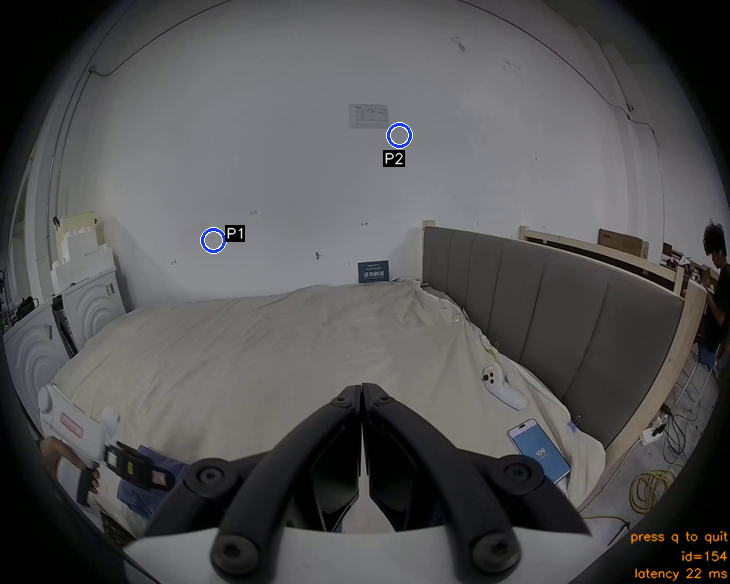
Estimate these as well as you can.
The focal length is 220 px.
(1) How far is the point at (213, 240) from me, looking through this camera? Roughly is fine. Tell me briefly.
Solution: 1043mm.
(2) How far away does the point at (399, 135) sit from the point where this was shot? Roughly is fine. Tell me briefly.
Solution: Maybe 996mm.
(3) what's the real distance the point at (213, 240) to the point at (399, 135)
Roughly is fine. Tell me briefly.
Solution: Close to 1225mm.
